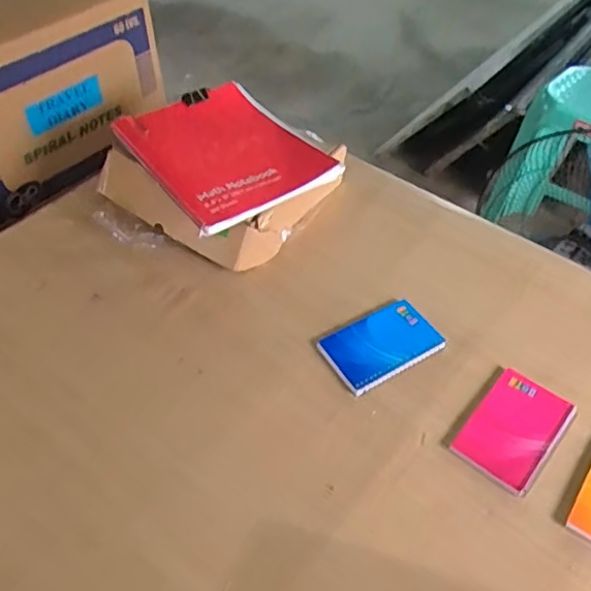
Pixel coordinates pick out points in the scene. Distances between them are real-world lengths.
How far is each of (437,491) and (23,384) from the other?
0.467 meters

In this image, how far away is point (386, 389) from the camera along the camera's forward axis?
2.291 feet

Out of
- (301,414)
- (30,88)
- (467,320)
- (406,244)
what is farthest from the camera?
(30,88)

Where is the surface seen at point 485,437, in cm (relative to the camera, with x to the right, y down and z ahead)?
(20.4, 15.3, 65.4)

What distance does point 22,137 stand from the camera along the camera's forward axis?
1.037 metres

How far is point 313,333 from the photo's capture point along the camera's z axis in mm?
751

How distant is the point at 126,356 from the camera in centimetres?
72.7

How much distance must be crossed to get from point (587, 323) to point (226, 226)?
0.481m

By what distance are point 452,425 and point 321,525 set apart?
0.183m

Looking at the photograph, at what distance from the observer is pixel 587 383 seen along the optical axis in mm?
713

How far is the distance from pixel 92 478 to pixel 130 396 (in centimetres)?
9.9

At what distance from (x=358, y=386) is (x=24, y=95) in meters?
0.750

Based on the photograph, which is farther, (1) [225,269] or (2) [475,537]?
(1) [225,269]

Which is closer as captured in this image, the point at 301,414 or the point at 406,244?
the point at 301,414

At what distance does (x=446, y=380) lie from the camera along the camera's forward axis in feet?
2.315

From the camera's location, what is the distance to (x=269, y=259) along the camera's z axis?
0.839 metres

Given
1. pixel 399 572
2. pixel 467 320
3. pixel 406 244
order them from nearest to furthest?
1. pixel 399 572
2. pixel 467 320
3. pixel 406 244

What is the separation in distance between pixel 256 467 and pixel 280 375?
0.119 m

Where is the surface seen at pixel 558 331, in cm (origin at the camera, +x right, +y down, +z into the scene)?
(33.1, 4.5, 76.6)

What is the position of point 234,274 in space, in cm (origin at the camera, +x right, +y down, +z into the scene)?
(-8.4, -2.9, 83.0)

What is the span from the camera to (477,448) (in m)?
0.646

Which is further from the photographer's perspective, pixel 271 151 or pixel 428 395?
pixel 271 151

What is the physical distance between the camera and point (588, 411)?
679 mm
